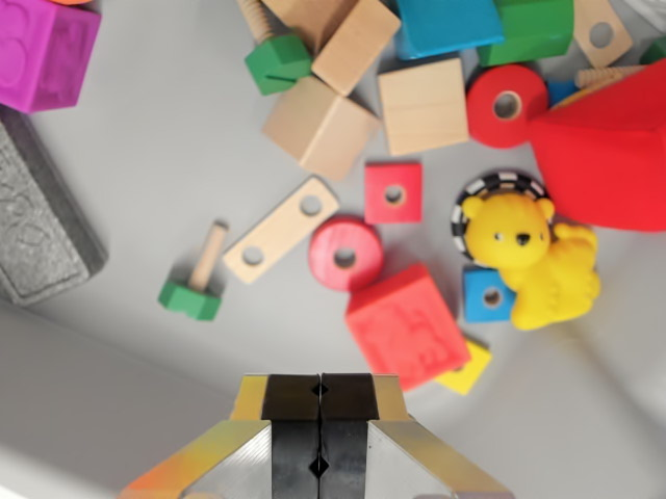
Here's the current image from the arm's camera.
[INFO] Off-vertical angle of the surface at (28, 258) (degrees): 86
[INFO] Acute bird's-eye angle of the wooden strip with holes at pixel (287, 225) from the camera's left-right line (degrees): 41
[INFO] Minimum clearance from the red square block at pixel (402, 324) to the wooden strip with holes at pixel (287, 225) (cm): 4.4
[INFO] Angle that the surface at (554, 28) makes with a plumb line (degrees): 84
